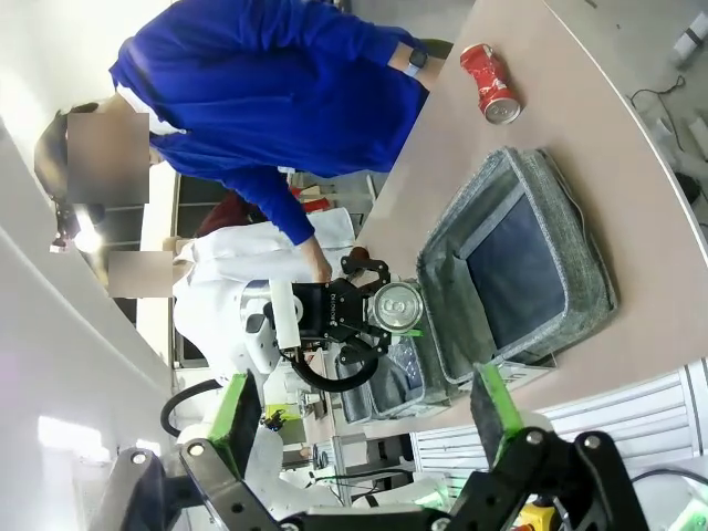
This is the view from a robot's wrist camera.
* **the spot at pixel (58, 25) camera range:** 229.0 cm.
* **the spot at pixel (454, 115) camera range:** 65.0 cm.
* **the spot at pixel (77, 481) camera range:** 202.6 cm.
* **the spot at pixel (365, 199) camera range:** 354.5 cm.
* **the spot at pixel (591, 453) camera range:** 8.2 cm.
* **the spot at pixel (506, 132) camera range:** 52.1 cm.
